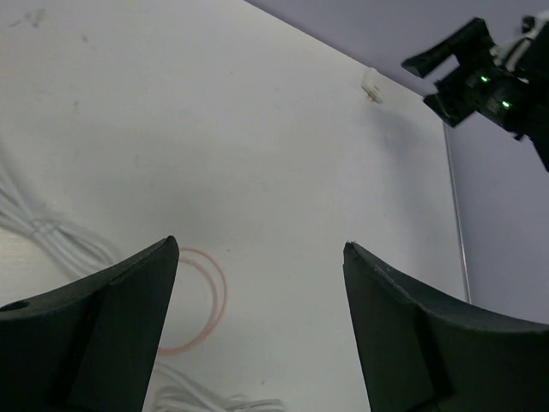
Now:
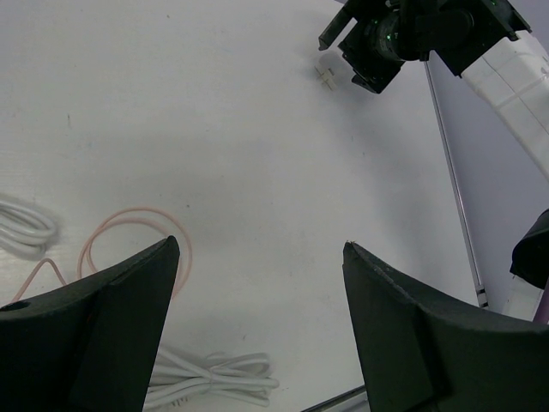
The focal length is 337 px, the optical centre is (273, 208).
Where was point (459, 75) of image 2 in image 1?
moved
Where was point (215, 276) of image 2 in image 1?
[245, 320]
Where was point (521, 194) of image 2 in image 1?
[523, 269]
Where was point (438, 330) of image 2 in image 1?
on the gripper
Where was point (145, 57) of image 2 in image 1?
[208, 109]
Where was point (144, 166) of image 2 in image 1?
[195, 210]
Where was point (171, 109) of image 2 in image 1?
[225, 158]
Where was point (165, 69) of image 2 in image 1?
[223, 120]
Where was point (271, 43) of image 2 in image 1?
[315, 104]
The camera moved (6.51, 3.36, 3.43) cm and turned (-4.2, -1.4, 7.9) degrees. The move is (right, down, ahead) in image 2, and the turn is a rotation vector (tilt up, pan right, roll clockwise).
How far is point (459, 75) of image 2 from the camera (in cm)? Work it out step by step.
In image 1: it moved, so can't triangulate
Depth ≈ 34.6 cm
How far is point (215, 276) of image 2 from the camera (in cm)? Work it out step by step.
In image 1: (245, 320)
Lens distortion: small
Corrected for the turn = (245, 320) rotated by (4.2, 1.4, -7.9) degrees = (267, 295)
Shift in x = 267 - 215 = 52 px
Pixels from centre = 267 - 273 = -6 px
Depth = (focal length * move right - pixels from centre * move ahead) / shift = (337 * 6.51 - (-6) * 3.43) / 52 = (2193.87 - (-20.58)) / 52 = 2214.45 / 52 = 42.6 cm
